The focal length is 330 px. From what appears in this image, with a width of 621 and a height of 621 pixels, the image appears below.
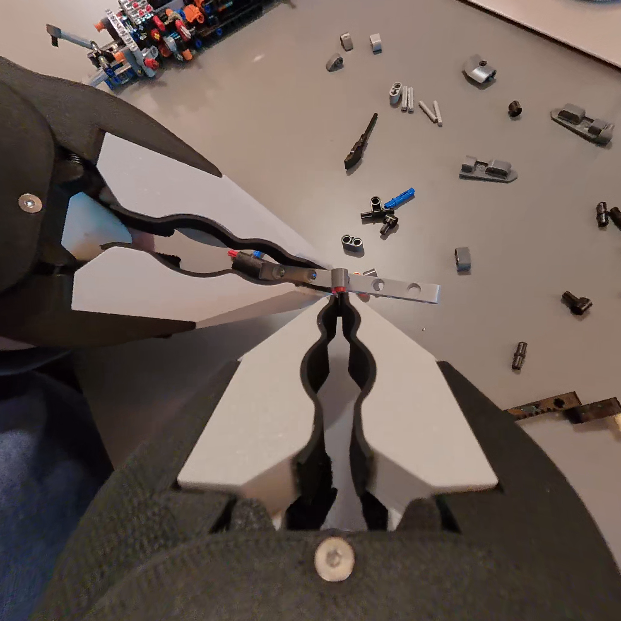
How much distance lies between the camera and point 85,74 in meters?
0.40

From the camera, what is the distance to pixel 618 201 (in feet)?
0.67

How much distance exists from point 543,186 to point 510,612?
0.26 metres

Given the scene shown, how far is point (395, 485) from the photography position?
65 millimetres

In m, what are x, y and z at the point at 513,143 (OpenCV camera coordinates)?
(0.152, -0.121, 0.240)

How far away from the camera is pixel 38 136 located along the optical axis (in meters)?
0.12

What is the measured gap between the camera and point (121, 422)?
229 mm

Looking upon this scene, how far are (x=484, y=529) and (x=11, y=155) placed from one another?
0.539 ft

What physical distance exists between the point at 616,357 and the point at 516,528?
0.598 feet

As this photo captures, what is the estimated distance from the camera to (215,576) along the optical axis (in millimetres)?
47

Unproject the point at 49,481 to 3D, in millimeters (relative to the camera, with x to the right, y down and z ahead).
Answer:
(-143, 98, 195)

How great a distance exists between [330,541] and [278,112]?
33.4 cm

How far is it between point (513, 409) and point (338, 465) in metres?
0.10

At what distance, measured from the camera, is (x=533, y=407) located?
0.16 meters

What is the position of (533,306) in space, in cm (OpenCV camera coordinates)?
(13.8, 0.0, 19.2)

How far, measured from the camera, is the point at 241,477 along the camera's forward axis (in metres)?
0.06

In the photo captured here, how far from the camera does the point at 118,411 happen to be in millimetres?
234

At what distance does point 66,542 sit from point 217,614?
195 mm
